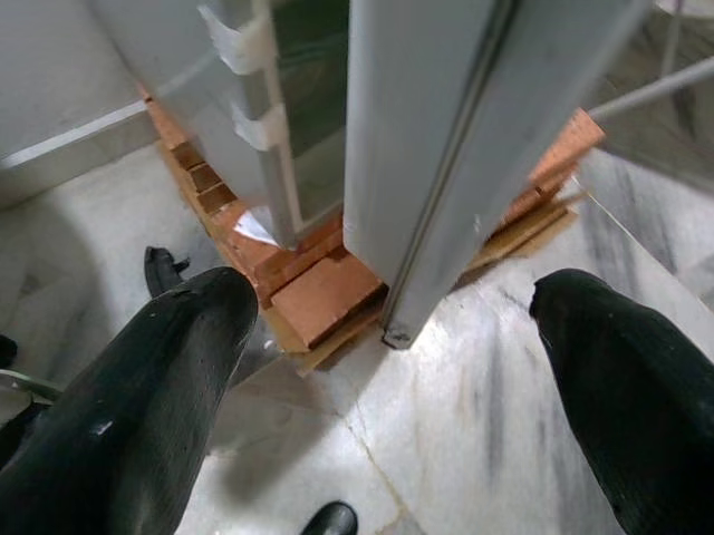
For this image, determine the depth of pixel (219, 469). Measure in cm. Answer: That's 64.9 centimetres.
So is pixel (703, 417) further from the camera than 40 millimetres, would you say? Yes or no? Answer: Yes
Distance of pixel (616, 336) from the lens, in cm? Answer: 7.1 centimetres, roughly.
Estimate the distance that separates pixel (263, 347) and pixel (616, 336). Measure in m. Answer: ~0.679 metres
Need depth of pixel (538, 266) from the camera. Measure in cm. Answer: The camera is 79.6 centimetres from pixel (538, 266).
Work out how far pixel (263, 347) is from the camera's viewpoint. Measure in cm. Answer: I'd say 71.3 centimetres.
